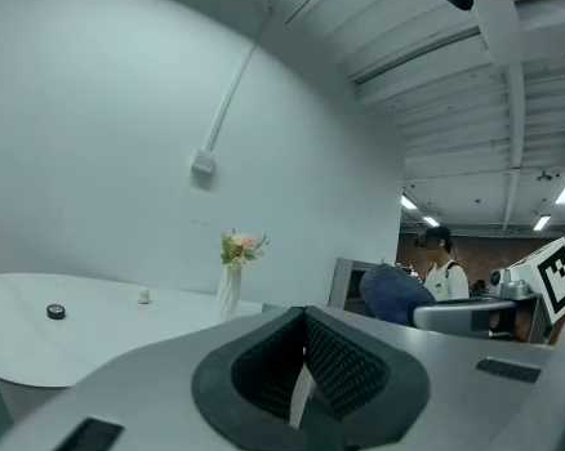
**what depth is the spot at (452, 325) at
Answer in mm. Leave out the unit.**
142

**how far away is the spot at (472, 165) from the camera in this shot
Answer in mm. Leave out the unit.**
2079

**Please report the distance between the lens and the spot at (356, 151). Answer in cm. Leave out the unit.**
153.2

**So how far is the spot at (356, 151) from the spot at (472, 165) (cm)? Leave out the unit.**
230.2

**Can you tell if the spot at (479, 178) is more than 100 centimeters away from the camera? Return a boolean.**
True

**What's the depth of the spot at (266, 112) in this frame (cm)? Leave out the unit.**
103.9

